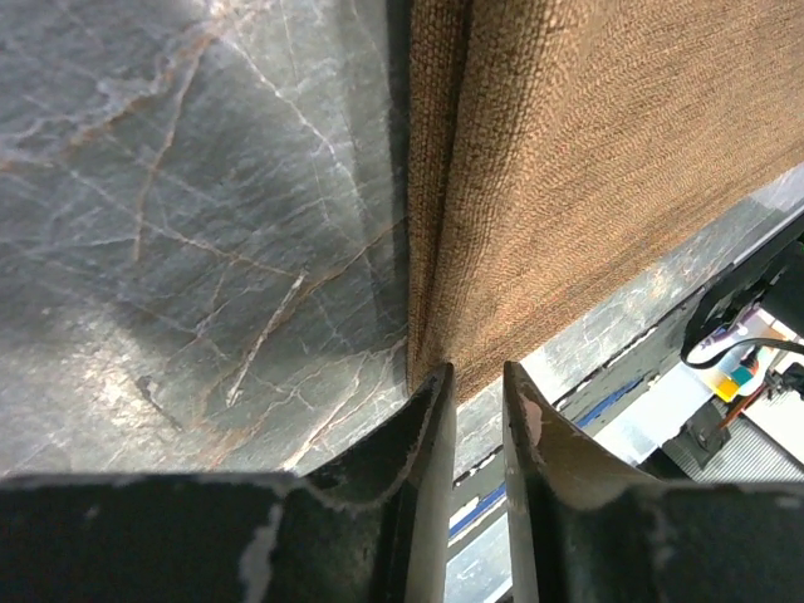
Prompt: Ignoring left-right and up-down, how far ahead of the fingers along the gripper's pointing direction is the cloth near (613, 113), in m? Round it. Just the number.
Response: 0.03

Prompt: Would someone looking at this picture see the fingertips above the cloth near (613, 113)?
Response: no

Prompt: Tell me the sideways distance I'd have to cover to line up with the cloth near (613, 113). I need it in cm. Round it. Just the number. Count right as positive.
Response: 3

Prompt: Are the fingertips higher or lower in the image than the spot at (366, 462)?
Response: higher

